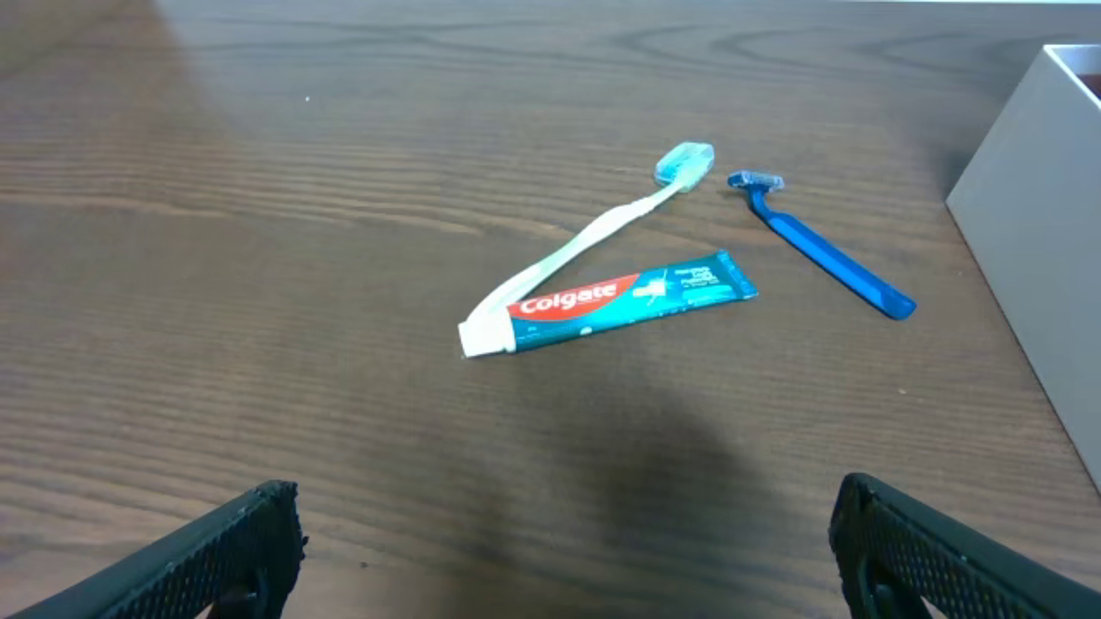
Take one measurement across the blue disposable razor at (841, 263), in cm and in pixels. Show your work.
Real size ~ 11.9 cm
Opposite edges: (740, 170), (902, 319)
Size in pixels = sqrt((902 - 740)**2 + (319 - 170)**2) = 220 px
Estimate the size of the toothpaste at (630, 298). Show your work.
Real size ~ 14.3 cm
Opposite edges: (462, 338), (742, 273)
Size in pixels = sqrt((742 - 462)**2 + (338 - 273)**2) = 287 px
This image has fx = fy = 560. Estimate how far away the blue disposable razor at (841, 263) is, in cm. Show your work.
Depth = focal length * real size / size in pixels = 560 * 11.9 / 220 = 30.3 cm
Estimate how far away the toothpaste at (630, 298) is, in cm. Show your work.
Depth = focal length * real size / size in pixels = 560 * 14.3 / 287 = 27.9 cm
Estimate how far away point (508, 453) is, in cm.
23.4
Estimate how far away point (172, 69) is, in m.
0.473
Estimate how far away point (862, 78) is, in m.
0.421
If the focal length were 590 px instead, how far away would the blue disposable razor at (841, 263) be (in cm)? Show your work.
Depth = focal length * real size / size in pixels = 590 * 11.9 / 220 = 31.9 cm
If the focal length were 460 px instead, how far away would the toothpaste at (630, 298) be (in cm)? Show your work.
Depth = focal length * real size / size in pixels = 460 * 14.3 / 287 = 22.9 cm
